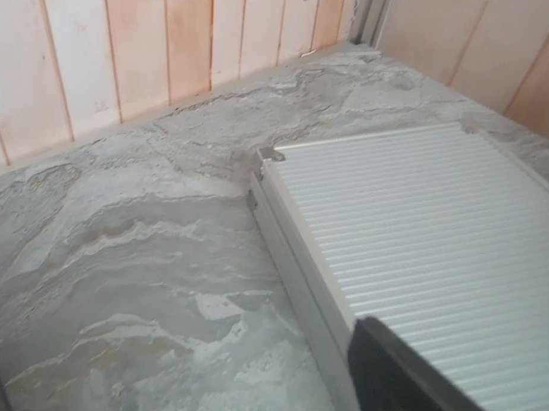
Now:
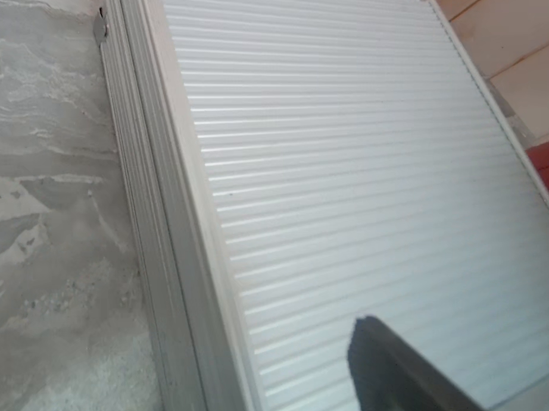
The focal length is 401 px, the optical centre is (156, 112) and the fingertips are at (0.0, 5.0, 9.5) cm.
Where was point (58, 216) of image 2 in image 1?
[252, 314]
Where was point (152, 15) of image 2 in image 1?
[281, 192]
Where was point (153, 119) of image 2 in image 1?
[298, 253]
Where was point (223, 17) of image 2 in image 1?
[321, 180]
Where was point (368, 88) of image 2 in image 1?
[445, 207]
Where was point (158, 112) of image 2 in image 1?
[300, 250]
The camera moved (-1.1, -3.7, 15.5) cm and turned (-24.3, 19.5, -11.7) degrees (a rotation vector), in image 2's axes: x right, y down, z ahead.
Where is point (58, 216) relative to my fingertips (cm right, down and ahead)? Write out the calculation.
Match in image 1: (252, 314)
Lens distortion: small, but non-square pixels can throw off triangulation
Depth by eye ≈ 17.4 cm
Right of the camera ≈ -4.2 cm
Down from the camera ≈ 4.2 cm
Offset = (right, down, depth) - fingertips = (-4.2, 4.2, 17.4) - (0.0, 5.0, 9.5) = (-4.2, -0.8, 7.9) cm
Would the fingertips close on that exact spot? no
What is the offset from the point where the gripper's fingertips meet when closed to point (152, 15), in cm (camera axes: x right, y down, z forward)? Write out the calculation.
Match in image 1: (281, 192)
Lens distortion: small, but non-square pixels can throw off triangulation
Depth by eye ≈ 15.8 cm
Right of the camera ≈ -0.2 cm
Down from the camera ≈ -3.6 cm
Offset = (right, down, depth) - fingertips = (-0.2, -3.6, 15.8) - (0.0, 5.0, 9.5) = (-0.2, -8.6, 6.3) cm
Would the fingertips close on that exact spot? no
